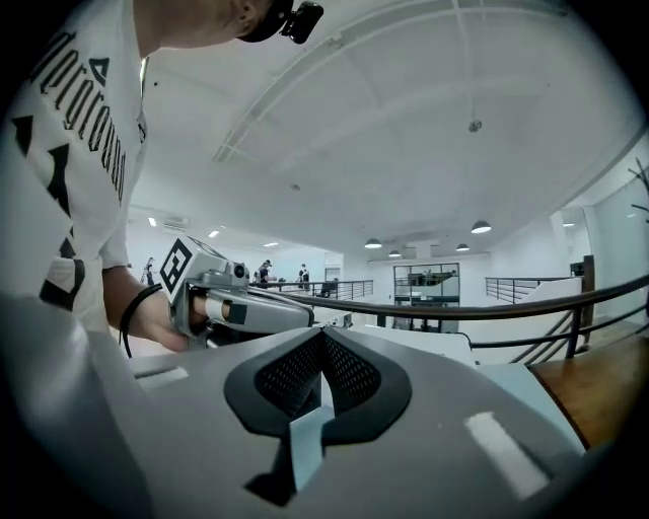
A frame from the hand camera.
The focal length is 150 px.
[INFO] pixel (265,133) depth from viewpoint: 2.18 metres
[INFO] farther target (pixel (275,126), pixel (298,156)): pixel (298,156)
[INFO] Euclidean distance pixel (265,133) to pixel (361,191): 2.69 metres
[INFO] dist pixel (313,142) to pixel (383,117): 1.29 metres
